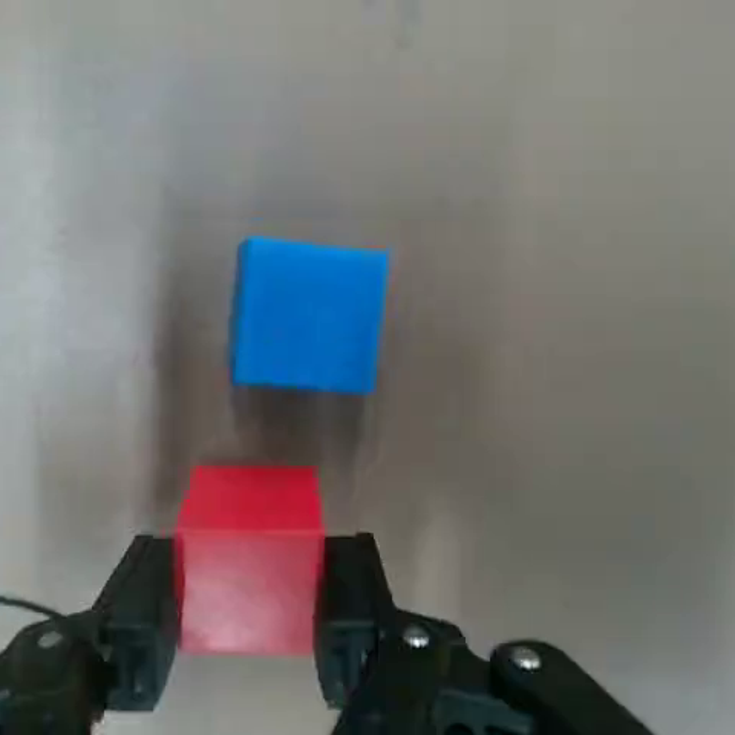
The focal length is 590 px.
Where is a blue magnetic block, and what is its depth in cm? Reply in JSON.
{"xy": [308, 314], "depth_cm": 14.0}
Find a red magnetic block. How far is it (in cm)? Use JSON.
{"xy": [248, 559], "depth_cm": 12.7}
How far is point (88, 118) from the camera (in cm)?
15.7
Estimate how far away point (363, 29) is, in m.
0.164
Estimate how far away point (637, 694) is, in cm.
21.7
